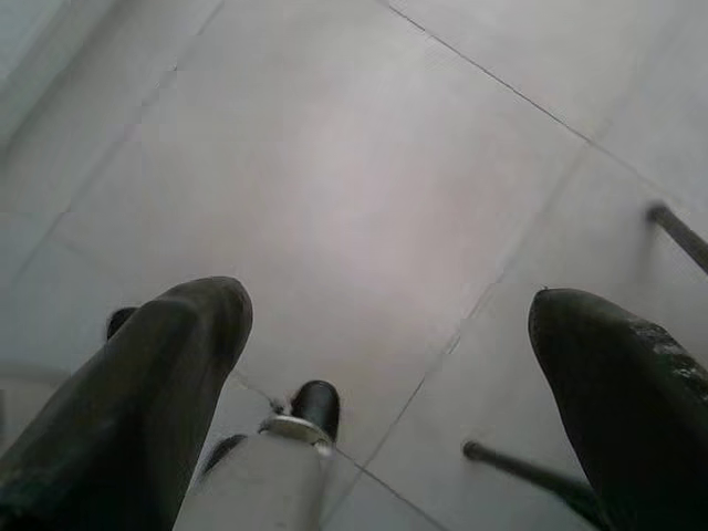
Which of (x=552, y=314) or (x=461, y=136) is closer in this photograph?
(x=552, y=314)

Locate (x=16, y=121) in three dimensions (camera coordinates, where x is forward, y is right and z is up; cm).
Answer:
(62.9, -47.7, 19.7)

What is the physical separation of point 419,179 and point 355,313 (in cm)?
20.6

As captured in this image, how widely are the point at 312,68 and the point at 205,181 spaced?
0.225 metres

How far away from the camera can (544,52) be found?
632 millimetres

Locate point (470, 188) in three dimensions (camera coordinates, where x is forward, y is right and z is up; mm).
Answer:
(623, 162, 100)

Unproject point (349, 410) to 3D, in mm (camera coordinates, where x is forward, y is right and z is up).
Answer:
(607, -7, -204)

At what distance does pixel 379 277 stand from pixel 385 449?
232 mm

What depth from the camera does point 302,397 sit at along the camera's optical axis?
1.899 feet

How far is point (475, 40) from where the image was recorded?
63.6 centimetres

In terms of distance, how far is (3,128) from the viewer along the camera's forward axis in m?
0.617

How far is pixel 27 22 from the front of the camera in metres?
0.564

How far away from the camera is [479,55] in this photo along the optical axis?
63.4 cm

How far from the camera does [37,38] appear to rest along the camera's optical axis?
0.587 m

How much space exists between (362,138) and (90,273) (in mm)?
436

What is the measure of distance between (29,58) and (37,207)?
205 millimetres

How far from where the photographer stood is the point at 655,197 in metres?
0.613

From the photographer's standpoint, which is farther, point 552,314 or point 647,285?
point 647,285

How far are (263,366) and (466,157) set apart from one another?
1.324 ft

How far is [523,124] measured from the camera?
626 millimetres
